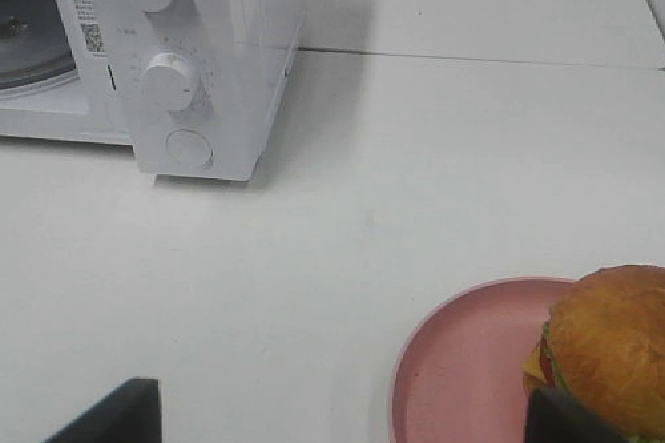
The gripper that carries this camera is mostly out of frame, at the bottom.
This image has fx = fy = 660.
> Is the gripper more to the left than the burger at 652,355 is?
Yep
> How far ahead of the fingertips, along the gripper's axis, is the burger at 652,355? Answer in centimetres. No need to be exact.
15
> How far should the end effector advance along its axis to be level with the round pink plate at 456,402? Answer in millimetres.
224
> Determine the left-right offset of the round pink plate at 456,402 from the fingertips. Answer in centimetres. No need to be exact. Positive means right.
7
